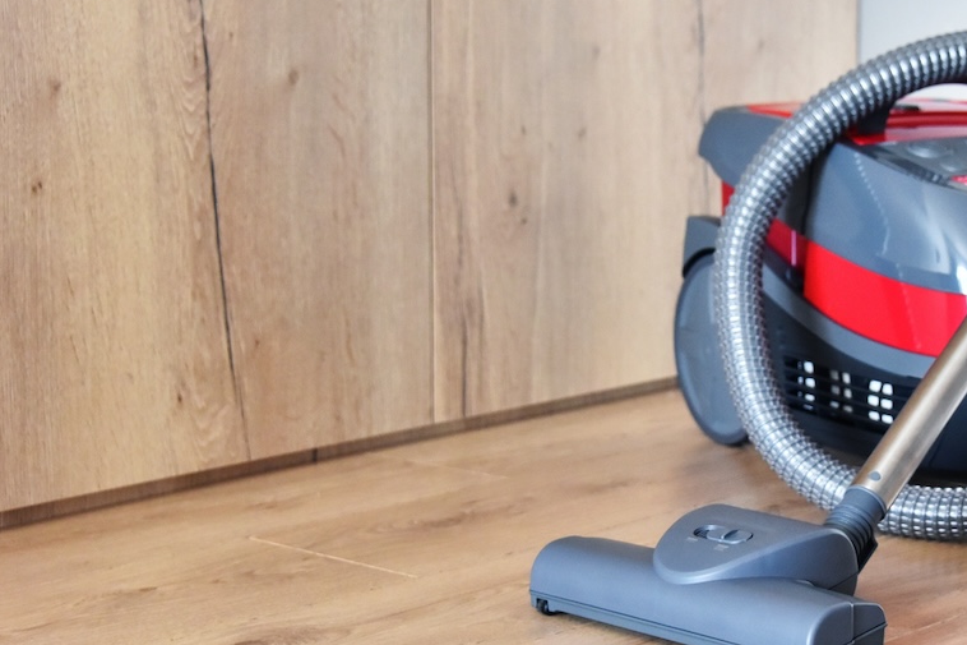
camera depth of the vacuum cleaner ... 2.2 m.
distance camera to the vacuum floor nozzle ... 1.8 m.
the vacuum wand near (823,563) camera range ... 1.9 m.
